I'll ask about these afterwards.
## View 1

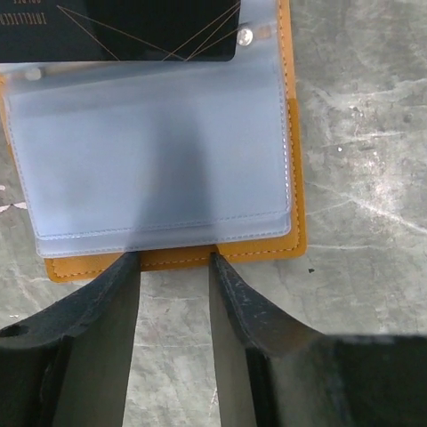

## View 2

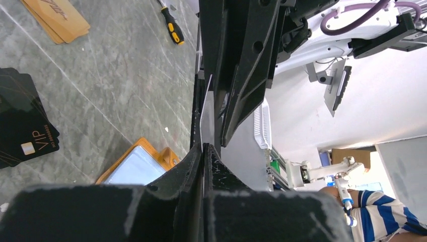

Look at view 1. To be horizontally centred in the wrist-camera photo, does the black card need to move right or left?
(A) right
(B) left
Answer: A
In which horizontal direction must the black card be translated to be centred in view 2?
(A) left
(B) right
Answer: B
